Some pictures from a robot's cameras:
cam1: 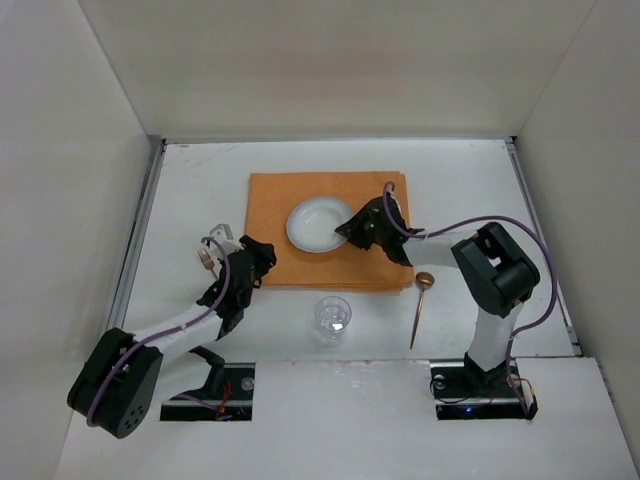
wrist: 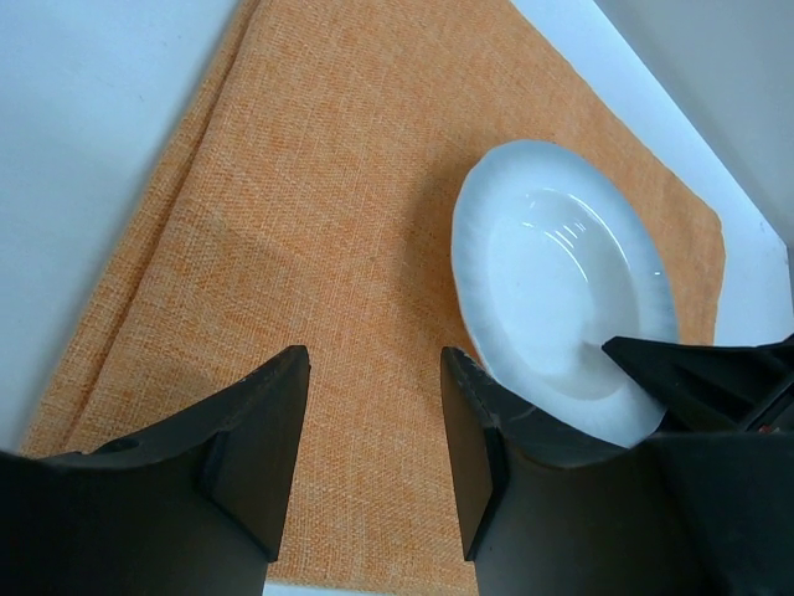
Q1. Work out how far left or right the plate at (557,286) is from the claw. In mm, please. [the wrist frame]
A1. right: 106mm

